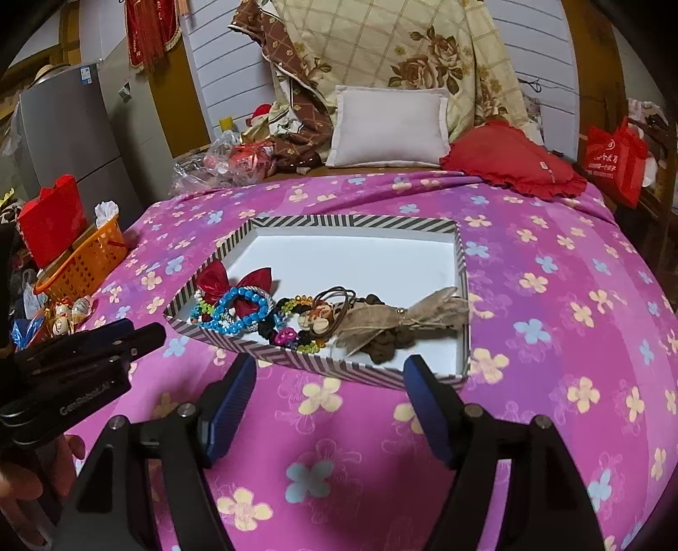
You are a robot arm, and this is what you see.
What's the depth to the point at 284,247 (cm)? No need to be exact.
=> Somewhere near 39 centimeters.
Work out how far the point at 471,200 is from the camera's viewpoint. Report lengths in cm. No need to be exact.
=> About 42 centimeters from the camera.
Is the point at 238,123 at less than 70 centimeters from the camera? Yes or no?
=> No.
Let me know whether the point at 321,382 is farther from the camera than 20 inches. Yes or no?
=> No.
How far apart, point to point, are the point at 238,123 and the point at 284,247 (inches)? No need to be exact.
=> ~40 inches
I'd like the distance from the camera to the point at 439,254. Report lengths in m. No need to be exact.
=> The depth is 0.31 meters.
